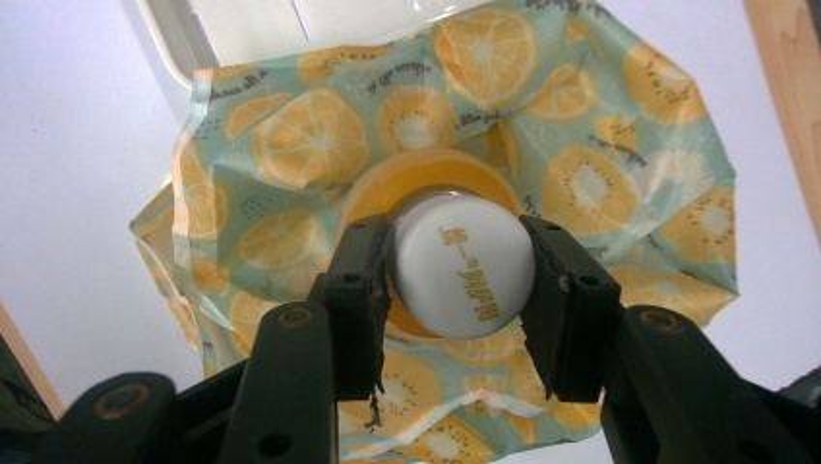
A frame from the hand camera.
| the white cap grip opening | 3 cm |
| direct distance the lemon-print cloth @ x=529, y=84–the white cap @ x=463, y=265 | 15 cm |
